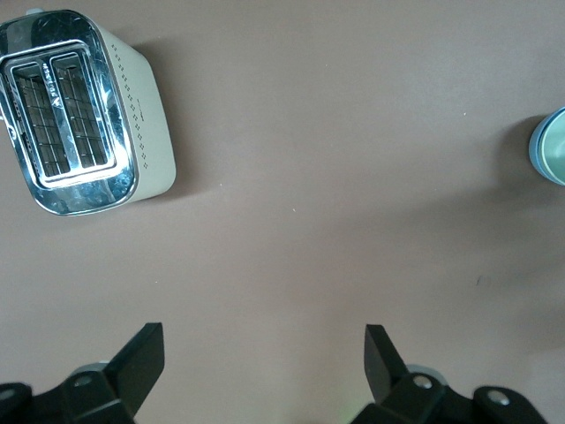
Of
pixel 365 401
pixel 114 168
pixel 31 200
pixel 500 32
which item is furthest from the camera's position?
pixel 365 401

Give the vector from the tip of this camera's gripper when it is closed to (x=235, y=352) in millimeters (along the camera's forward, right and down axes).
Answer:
(509, -88, 208)

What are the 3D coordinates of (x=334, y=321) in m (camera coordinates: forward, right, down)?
(0.658, 0.094, 0.203)

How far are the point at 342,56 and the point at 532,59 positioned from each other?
321 mm

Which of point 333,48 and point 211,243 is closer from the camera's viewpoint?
point 333,48

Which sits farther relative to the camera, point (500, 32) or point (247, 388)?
point (247, 388)

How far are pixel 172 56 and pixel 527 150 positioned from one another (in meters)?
0.643

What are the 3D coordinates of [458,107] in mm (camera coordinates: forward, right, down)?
(591, 301, -189)

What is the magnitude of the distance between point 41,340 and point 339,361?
23.45 inches

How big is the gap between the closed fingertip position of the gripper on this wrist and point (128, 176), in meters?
0.368

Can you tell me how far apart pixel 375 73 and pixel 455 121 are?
0.538ft

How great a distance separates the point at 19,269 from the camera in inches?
25.76

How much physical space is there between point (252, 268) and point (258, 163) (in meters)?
0.194

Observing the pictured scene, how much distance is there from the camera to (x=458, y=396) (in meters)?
0.107

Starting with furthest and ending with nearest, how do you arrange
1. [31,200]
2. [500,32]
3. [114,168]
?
[31,200], [500,32], [114,168]

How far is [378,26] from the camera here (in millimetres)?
573

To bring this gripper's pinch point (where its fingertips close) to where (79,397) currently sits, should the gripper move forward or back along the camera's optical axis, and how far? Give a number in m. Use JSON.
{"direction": "back", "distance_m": 0.067}

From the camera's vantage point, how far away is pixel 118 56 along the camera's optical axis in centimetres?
46.0

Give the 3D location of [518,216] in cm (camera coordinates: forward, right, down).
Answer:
(61.9, 42.6, 0.2)

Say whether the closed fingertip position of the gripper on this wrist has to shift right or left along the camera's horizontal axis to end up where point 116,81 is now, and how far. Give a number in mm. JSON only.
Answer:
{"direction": "left", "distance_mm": 207}

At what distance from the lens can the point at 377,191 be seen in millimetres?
617

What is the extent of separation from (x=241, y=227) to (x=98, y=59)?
337 mm

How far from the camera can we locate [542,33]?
1.867 feet

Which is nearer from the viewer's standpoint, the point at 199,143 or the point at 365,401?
the point at 199,143

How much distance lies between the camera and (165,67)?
0.590 metres

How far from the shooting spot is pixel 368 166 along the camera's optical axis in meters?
0.610

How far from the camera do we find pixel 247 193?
622 millimetres
